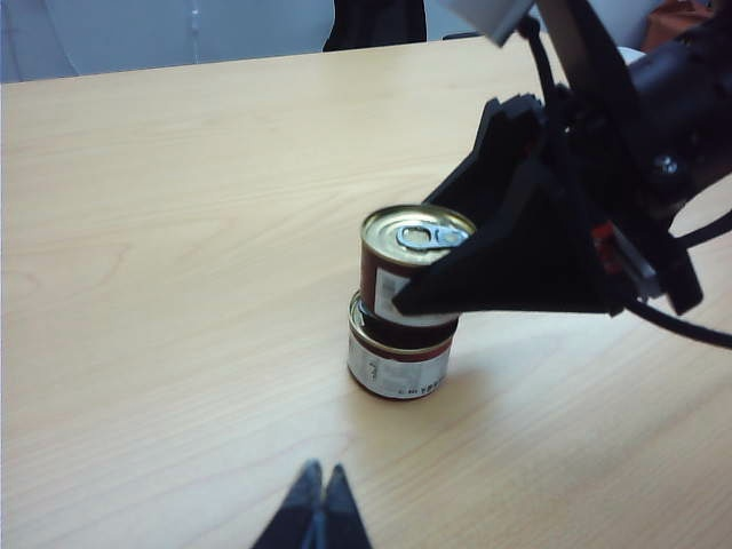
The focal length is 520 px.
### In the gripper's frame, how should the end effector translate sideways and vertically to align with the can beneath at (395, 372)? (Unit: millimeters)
17mm right / 80mm down

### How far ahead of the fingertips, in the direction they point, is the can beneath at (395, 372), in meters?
0.13m

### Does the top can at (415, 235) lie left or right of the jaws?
right

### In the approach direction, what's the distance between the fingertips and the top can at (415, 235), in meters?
0.15m

